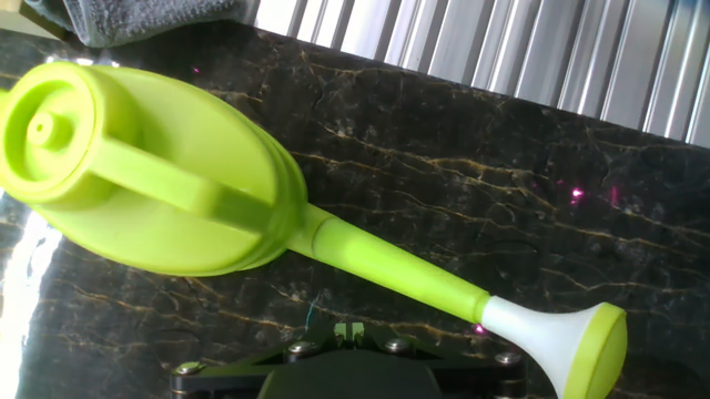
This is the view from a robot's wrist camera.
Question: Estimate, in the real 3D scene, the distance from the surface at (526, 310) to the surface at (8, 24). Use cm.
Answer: 46.0 centimetres

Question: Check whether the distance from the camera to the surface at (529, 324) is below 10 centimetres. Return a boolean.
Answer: false

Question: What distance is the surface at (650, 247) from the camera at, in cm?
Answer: 43.2 centimetres

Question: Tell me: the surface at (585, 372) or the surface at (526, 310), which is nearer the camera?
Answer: the surface at (585, 372)

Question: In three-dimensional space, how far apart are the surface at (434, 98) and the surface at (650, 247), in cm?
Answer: 22.5 centimetres

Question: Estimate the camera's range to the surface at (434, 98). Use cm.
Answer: 43.8 centimetres

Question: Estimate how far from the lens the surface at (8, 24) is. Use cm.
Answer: 41.9 centimetres

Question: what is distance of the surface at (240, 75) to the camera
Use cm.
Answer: 43.7 centimetres

